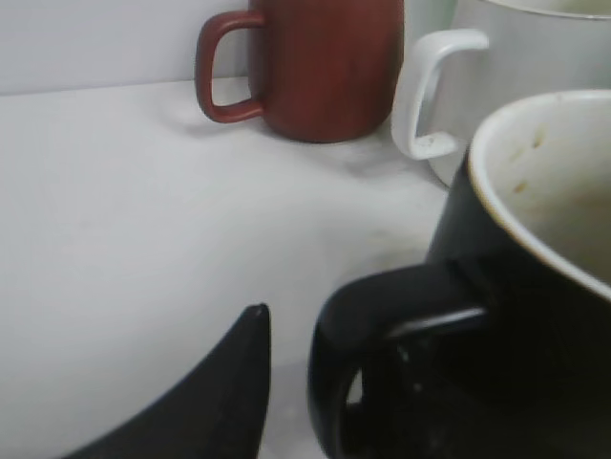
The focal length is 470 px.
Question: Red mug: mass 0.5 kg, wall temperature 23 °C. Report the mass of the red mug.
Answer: 0.5 kg

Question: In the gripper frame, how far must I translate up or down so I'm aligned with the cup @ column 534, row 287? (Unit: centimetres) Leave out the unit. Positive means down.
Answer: -3.7

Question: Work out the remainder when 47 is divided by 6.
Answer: 5

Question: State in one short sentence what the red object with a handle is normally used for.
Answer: It is normally used for drinking hot drinks such as coffee or tea.

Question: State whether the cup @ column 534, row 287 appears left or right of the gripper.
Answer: right

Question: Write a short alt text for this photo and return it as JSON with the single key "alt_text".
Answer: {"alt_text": "Close view of a few mugs with handles on a plain white surface"}

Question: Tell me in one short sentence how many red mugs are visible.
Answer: There is one red mug.

